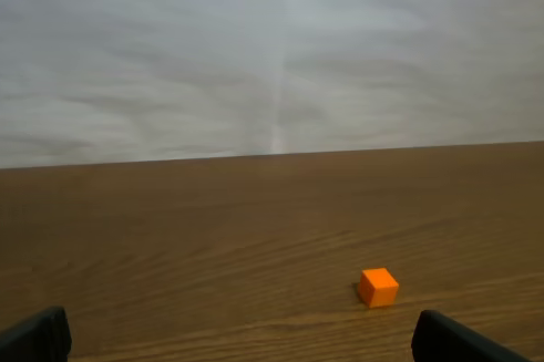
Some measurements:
[request] Which way is the orange cube, left or right of the gripper jaws? Reply in plain English.
[reply] To center on the orange cube, the arm must translate right.
[request] How much approach distance remains between the fingertips and the orange cube? Reply in plain English.
[reply] In the pointing direction, the distance still to close between the jaws and the orange cube is 20.4 centimeters.
